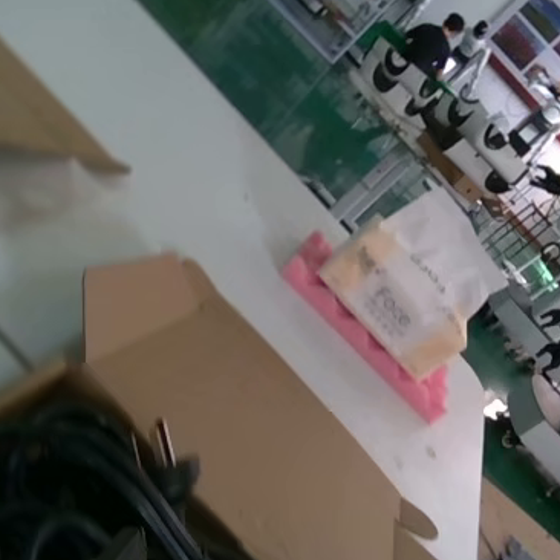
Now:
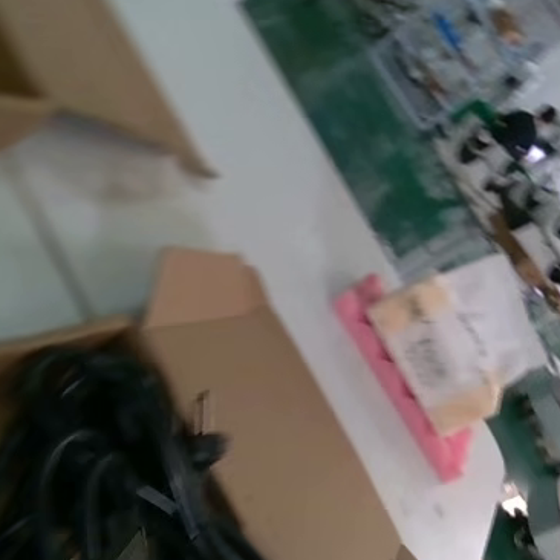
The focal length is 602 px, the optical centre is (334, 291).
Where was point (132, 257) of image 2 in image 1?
[55, 282]
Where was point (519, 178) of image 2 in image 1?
[439, 95]
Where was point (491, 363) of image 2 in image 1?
[452, 298]
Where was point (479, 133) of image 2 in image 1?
[392, 57]
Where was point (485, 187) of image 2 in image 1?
[408, 111]
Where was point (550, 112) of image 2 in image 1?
[457, 21]
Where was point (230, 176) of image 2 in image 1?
[142, 165]
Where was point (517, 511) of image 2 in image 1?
[499, 414]
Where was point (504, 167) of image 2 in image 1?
[422, 87]
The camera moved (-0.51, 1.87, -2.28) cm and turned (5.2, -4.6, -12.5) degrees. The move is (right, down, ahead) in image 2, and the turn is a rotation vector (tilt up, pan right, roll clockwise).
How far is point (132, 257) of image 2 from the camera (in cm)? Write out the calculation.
Match in image 1: (55, 282)
Lens distortion: small
Corrected for the turn = (55, 282) rotated by (-5.2, 4.6, 12.5) degrees = (114, 283)
Parallax in y = 283 − 257 = 26 px
Pixels from centre = 283 − 291 = -8 px
Depth = (focal length × move down − pixels from centre × move ahead) ÷ parallax = (602 × 1.87 − (-8) × (-2.28)) ÷ 26 = (1125.74 − 18.24) ÷ 26 = 1107.5 ÷ 26 = 42.6 cm
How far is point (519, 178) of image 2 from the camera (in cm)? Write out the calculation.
Match in image 1: (439, 95)
Lens distortion: small
Corrected for the turn = (439, 95) rotated by (-5.2, 4.6, 12.5) degrees = (520, 182)
Parallax in y = 182 − 178 = 4 px, too small to triangulate
Depth ≈ 197.3 cm
